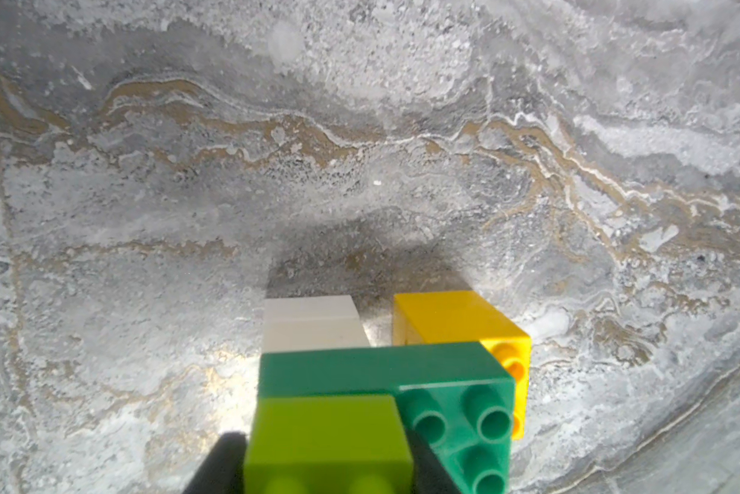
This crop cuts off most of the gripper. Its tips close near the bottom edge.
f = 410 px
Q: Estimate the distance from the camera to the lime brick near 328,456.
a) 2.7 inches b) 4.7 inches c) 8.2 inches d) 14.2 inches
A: a) 2.7 inches
